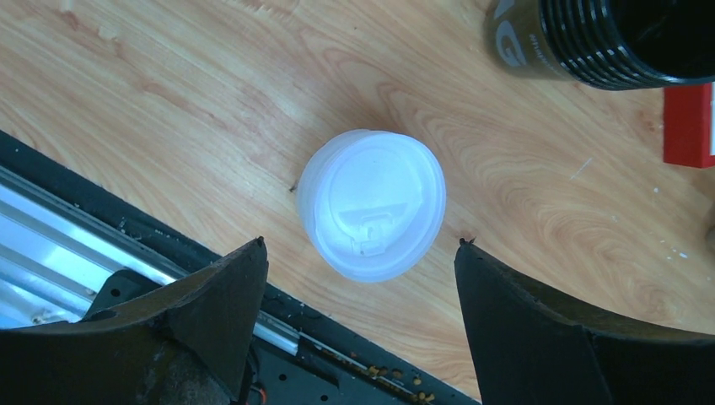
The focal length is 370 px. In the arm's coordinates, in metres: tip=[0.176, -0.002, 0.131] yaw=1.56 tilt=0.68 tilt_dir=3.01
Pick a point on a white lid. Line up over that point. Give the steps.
White lid: at (371, 186)
Where the gripper would land: (349, 208)
Offset right in the picture ≈ 0.014 m
Offset up in the picture ≈ 0.014 m
Picture right, in the arm's axes = (cos(yaw), sin(yaw)) = (cos(1.56), sin(1.56)) = (0.011, 1.000)
Picture up, in the arm's axes = (-sin(yaw), cos(yaw)) = (-1.000, 0.011)
Move = offset right × picture right + offset up × picture up = 0.014 × (0.011, 1.000) + 0.014 × (-1.000, 0.011) = (-0.014, 0.014) m
New position = tip + move = (0.176, -0.002) + (-0.014, 0.014) = (0.162, 0.012) m
Length of the move = √((-0.014)² + 0.014²) = 0.01980 m
Lined up to begin with (within 0.02 m)? 0.01980 < 0.02, so yes
